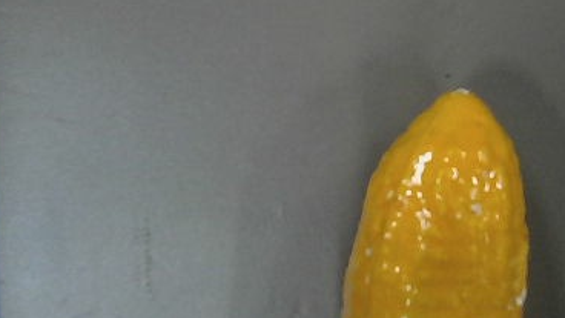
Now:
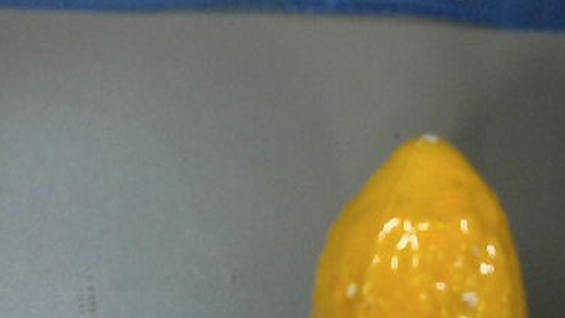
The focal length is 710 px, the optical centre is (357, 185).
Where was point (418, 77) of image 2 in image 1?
[472, 18]
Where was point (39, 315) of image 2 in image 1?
[94, 244]
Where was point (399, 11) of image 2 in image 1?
out of view
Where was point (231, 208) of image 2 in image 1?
[285, 142]
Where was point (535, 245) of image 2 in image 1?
out of view
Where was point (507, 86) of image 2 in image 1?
[557, 29]
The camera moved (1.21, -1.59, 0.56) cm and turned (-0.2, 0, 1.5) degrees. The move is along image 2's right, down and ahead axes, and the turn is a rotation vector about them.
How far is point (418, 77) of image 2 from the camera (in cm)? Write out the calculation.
Same point in image 1: (472, 18)
Lens distortion: small
Corrected for the turn = (472, 18) rotated by (0.2, 0, -1.5) degrees = (468, 12)
Shift in y = 12 − 77 = -65 px
Pixels from centre = 12 − 185 = -173 px
Depth = (focal length × move down − pixels from centre × move ahead) ÷ shift = (710 × (-1.59) − (-173) × 0.56) ÷ (-65) = (-1128.9 − (-96.88)) ÷ (-65) = -1032.02 ÷ (-65) = 15.9 cm
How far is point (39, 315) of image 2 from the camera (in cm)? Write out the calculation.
Same point in image 1: (94, 244)
Lens distortion: small
Corrected for the turn = (94, 244) rotated by (0.2, 0, -1.5) degrees = (96, 248)
Shift in y = 248 − 315 = -67 px
Pixels from centre = 248 − 185 = 63 px
Depth = (focal length × move down − pixels from centre × move ahead) ÷ shift = (710 × (-1.59) − 63 × 0.56) ÷ (-67) = (-1128.9 − 35.28) ÷ (-67) = -1164.18 ÷ (-67) = 17.4 cm
